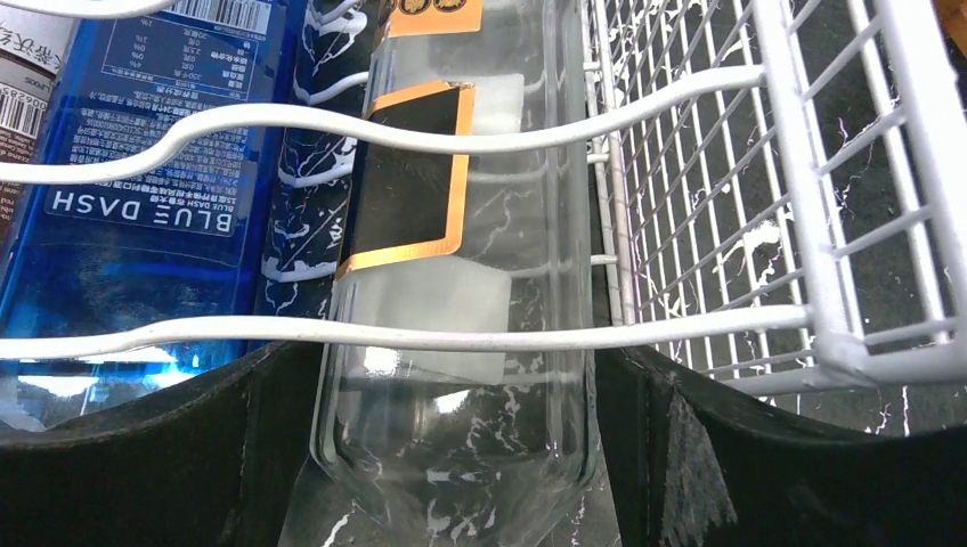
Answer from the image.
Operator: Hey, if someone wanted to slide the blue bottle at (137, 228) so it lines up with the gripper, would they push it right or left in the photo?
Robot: Right.
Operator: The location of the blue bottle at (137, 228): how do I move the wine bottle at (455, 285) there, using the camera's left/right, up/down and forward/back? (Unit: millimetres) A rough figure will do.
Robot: 83 millimeters left; 15 millimeters up; 12 millimeters forward.
